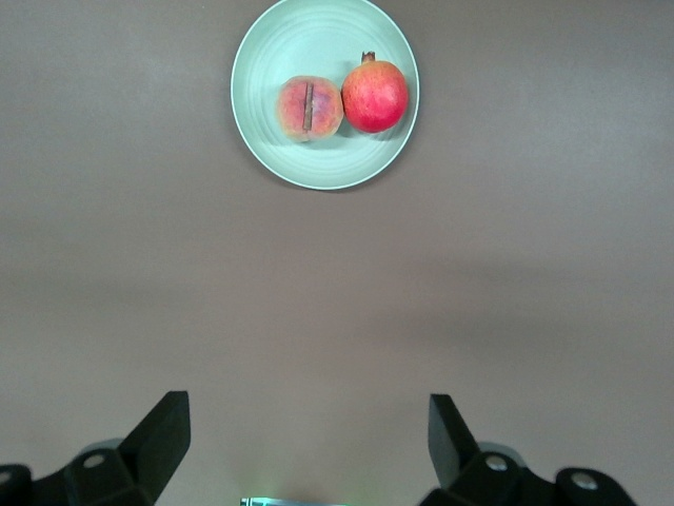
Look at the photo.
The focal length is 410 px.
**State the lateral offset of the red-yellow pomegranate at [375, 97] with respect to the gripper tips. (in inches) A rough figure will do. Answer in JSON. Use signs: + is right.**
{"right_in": 2}

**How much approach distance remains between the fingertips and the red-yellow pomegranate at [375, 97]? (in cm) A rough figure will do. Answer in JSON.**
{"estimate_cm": 31}

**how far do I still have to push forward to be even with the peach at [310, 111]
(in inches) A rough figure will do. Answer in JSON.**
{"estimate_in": 12}

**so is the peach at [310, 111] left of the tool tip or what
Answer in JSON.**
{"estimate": true}

